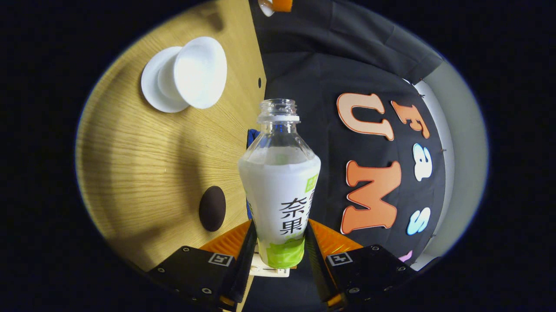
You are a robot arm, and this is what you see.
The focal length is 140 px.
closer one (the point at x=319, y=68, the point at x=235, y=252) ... The point at x=235, y=252.
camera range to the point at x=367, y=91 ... 50.5 cm.
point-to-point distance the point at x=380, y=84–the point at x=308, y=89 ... 42.6 cm.
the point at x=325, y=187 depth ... 49.3 cm.
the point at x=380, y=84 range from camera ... 48.8 cm.
